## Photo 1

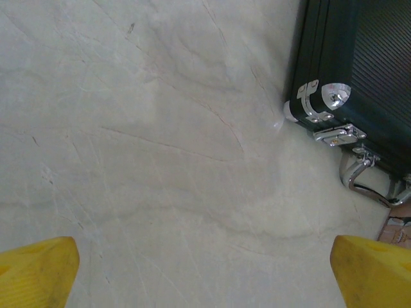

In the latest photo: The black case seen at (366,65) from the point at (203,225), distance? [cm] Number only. 18.7
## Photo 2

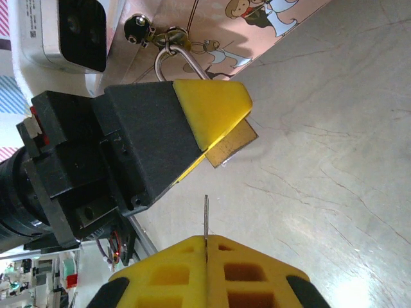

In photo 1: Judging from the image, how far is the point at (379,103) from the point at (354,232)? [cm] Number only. 14.4
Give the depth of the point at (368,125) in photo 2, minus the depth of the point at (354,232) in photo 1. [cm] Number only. -13.3
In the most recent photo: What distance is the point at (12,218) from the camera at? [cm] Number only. 14.1
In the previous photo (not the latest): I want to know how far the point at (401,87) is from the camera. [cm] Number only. 22.6
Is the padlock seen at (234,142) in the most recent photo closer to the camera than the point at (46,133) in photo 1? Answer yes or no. Yes.
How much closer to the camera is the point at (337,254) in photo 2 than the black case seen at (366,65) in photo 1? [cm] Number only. 5.7
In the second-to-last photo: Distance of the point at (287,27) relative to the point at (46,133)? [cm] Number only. 25.5
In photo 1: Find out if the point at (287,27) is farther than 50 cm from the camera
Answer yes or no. No.
